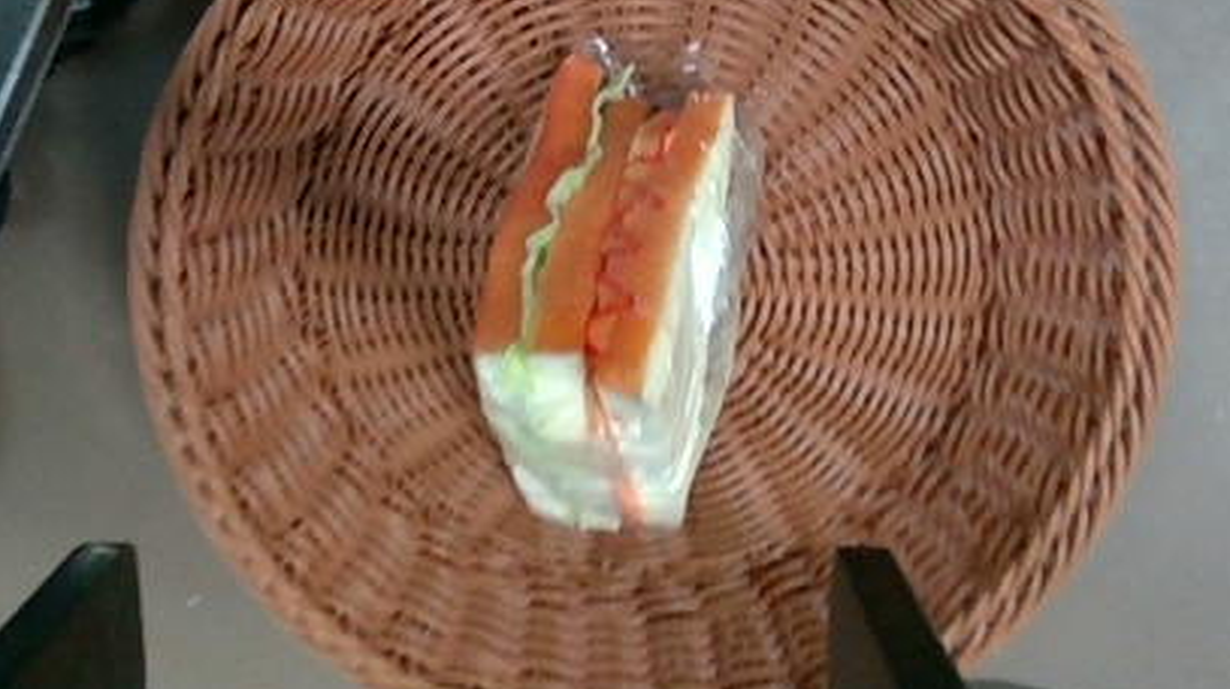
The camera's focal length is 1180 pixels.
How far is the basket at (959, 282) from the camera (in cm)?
33.0
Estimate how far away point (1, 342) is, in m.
0.39
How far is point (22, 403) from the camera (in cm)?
39.5
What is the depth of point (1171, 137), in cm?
36.9
